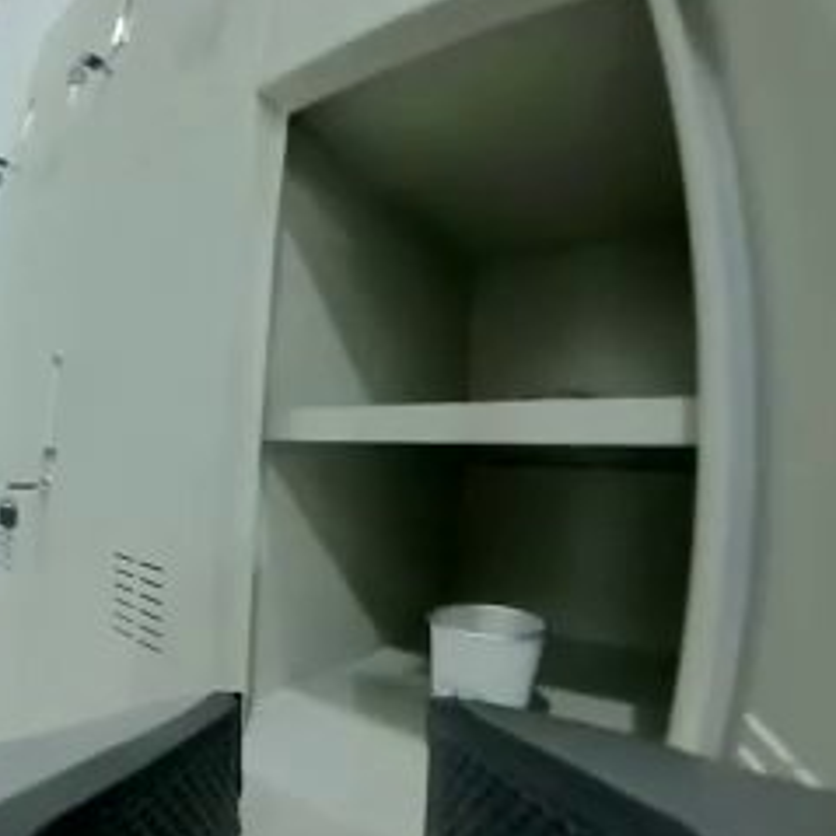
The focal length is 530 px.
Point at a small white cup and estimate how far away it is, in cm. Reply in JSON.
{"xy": [491, 648], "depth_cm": 29.1}
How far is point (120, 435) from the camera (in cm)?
38.0
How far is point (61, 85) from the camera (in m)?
0.572
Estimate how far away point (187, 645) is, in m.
0.317
